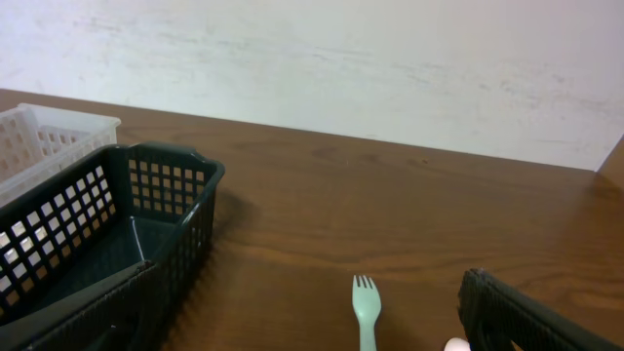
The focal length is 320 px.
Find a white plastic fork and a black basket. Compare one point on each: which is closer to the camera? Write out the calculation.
White plastic fork: pixel (367, 300), depth ≈ 28.5 cm
Black basket: pixel (107, 229), depth ≈ 32.3 cm
Depths: 28.5 < 32.3
Answer: white plastic fork
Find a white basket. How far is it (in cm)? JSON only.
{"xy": [49, 136], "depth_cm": 36.9}
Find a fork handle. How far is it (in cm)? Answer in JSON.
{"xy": [367, 330], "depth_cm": 26.2}
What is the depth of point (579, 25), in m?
0.49
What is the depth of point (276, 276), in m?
0.31
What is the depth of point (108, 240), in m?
0.32
